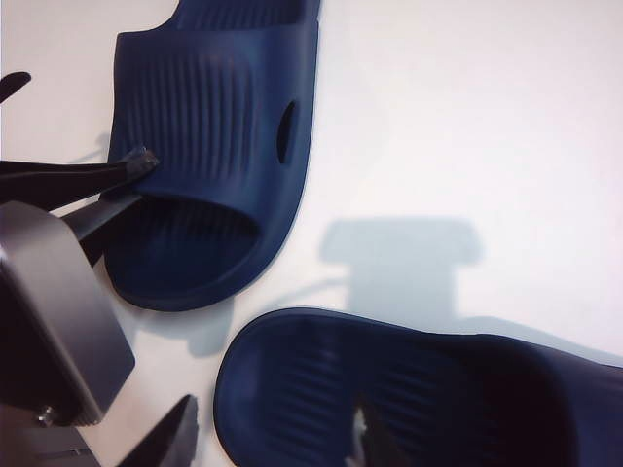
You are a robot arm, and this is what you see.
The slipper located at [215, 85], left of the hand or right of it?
To grasp the slipper located at [215, 85], the jaws have to slide left.
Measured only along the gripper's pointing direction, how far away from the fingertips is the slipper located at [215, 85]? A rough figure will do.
The forward offset of the slipper located at [215, 85] from the gripper's fingertips along the approach axis is 7 inches.
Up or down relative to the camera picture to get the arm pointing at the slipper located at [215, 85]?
Judging by the wrist camera, the tool tip reaches alignment with the slipper located at [215, 85] by moving up.
